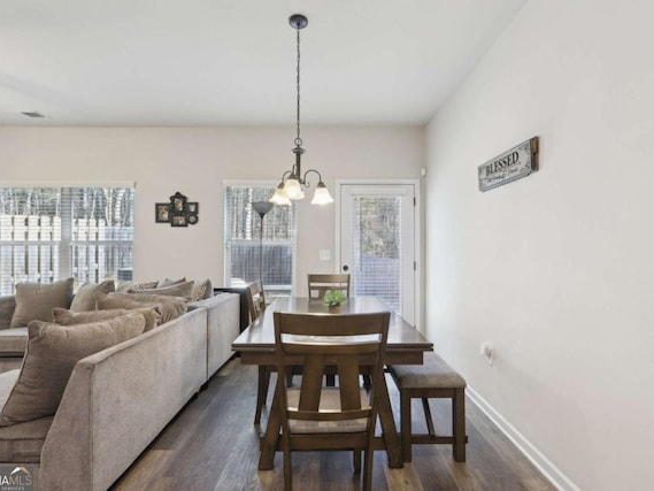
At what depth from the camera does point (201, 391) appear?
3.10m

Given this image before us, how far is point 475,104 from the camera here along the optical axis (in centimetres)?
309

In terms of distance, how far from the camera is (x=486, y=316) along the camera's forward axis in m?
2.83

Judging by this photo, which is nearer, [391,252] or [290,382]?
[290,382]

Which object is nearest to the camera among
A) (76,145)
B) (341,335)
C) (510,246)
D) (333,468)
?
(341,335)

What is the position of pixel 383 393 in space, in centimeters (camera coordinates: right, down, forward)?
(30, 80, 203)

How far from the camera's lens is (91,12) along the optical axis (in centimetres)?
243

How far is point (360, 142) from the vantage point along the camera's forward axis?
469cm

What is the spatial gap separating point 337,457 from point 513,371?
123 centimetres

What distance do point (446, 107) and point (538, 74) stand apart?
1.75 meters

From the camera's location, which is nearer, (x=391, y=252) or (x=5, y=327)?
(x=5, y=327)

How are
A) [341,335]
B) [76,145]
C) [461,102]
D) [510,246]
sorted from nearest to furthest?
[341,335], [510,246], [461,102], [76,145]

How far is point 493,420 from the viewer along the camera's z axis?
263 cm

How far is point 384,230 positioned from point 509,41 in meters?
2.52

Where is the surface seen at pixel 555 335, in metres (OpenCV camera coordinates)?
(1.19, 0.47, 1.96)

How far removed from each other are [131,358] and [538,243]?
228cm

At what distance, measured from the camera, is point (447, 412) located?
2731 mm

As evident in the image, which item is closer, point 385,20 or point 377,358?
point 377,358

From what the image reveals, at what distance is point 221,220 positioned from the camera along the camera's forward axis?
469cm

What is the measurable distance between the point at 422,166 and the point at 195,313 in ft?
10.5

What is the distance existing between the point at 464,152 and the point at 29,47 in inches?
141

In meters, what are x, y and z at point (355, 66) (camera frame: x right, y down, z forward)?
(0.24, -1.49, 3.13)

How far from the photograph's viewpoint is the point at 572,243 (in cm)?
183
